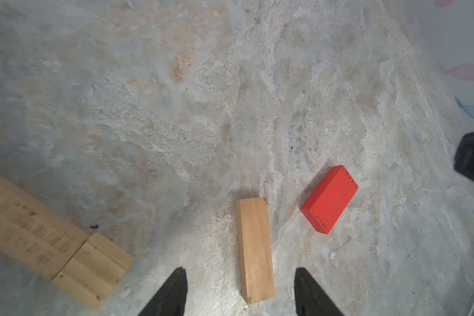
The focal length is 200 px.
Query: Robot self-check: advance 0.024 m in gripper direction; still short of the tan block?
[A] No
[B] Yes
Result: [B] Yes
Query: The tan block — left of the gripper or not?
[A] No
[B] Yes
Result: [A] No
